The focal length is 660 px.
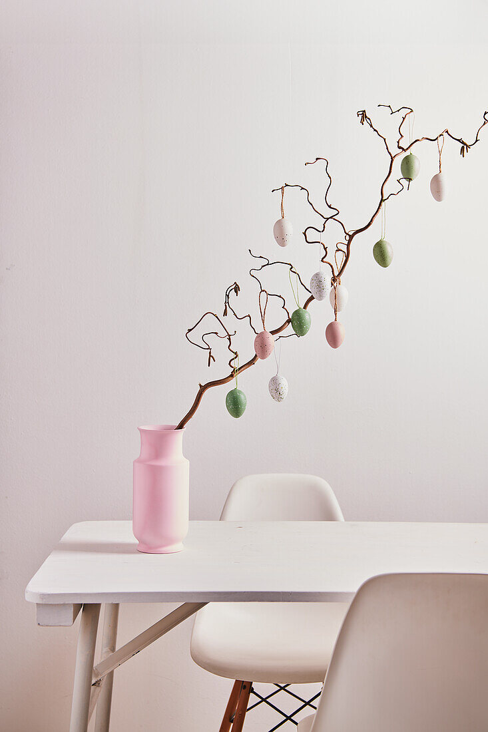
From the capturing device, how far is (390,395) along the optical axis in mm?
2076

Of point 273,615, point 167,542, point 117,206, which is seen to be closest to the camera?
point 167,542

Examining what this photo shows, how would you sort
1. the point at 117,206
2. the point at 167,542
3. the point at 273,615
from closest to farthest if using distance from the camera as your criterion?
the point at 167,542, the point at 273,615, the point at 117,206

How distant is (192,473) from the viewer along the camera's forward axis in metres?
2.02

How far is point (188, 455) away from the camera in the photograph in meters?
2.03

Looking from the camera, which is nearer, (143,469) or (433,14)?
(143,469)

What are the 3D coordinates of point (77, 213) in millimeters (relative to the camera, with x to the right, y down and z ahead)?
(-508, -465, 2029)

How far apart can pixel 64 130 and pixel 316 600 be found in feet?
5.26

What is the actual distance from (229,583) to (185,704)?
1.12 meters

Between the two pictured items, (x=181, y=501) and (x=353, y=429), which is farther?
(x=353, y=429)

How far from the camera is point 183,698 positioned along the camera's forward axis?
1.98 m

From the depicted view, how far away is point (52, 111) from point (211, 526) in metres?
1.35

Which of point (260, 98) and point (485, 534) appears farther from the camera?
point (260, 98)

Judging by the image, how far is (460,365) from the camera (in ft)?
6.87

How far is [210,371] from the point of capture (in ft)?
6.64

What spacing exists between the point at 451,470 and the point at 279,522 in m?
0.75

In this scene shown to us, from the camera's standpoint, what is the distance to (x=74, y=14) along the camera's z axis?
2.00 m

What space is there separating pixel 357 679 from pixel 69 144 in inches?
68.2

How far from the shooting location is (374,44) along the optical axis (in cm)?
208

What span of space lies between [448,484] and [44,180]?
61.3 inches

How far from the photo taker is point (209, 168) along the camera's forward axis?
205 centimetres

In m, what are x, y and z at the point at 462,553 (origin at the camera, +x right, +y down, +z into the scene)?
(0.43, 0.37, 1.31)

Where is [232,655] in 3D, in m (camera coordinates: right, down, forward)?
(-0.03, 0.61, 1.39)
